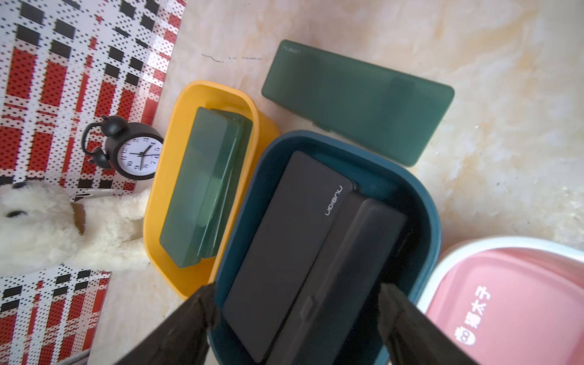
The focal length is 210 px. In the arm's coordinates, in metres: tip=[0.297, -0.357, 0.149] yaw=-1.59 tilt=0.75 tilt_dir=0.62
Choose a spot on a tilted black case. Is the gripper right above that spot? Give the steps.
Tilted black case: at (347, 269)
Going straight down, the gripper lands at: (341, 259)
Offset right in the image ≈ 0.003 m
Offset up in the image ≈ -0.007 m
Image right, in the arm's axes = (cos(yaw), sin(yaw)) = (cos(-1.59), sin(-1.59)) = (-0.019, -1.000)
Image up, in the arm's axes = (-sin(yaw), cos(yaw)) = (1.000, -0.019)
Move = offset right × image right + offset up × image up = 0.003 × (-0.019, -1.000) + (-0.007) × (1.000, -0.019) = (-0.007, -0.003) m
Goal = tip + move = (0.297, -0.357) + (-0.007, -0.003) = (0.290, -0.360) m
Distance to move = √((-0.007)² + (-0.003)²) = 0.008 m
Lined up (within 0.02 m)? 0.008 < 0.02, so yes
